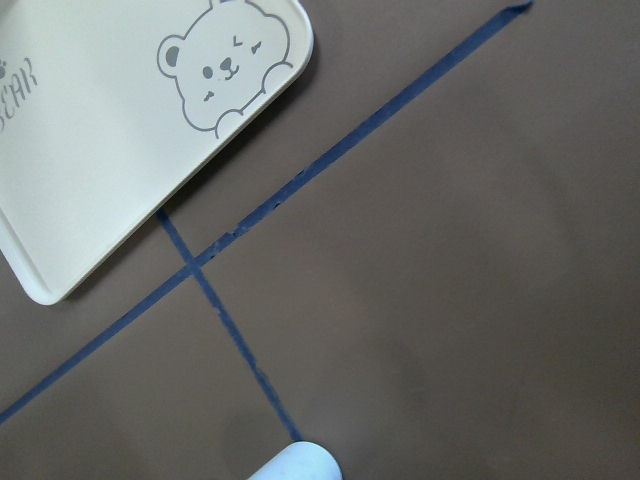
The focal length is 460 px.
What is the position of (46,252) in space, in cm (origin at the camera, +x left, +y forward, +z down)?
(27.6, 46.4, 1.4)

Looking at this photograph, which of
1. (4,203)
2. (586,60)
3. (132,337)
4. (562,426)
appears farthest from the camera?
(4,203)

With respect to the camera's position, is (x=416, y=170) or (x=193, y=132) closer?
(x=416, y=170)

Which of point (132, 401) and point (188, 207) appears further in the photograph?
point (132, 401)

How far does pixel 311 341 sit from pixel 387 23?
24.7 cm

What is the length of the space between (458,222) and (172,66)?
268 mm

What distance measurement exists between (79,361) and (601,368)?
0.460 m

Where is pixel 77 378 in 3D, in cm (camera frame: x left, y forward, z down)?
(24.8, 47.0, 14.3)

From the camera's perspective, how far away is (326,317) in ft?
1.207

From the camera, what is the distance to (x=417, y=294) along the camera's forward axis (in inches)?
13.42

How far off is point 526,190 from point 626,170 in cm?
5.8

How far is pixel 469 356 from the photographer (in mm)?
333

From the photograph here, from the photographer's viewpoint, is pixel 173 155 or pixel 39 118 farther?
pixel 39 118

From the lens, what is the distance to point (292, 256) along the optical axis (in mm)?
373

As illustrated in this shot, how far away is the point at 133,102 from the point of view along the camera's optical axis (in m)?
0.409

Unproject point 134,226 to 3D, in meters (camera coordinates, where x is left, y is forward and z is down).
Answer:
(0.166, 0.412, -0.011)

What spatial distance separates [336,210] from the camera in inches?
14.00

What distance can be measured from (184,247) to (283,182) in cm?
11.2

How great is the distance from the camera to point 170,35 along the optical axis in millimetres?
389

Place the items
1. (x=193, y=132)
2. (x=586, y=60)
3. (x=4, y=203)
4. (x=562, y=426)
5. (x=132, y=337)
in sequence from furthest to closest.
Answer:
(x=4, y=203) → (x=132, y=337) → (x=193, y=132) → (x=562, y=426) → (x=586, y=60)

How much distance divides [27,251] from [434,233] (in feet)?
1.340

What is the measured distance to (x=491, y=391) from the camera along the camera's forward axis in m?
0.330

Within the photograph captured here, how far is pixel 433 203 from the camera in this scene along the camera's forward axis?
0.330m
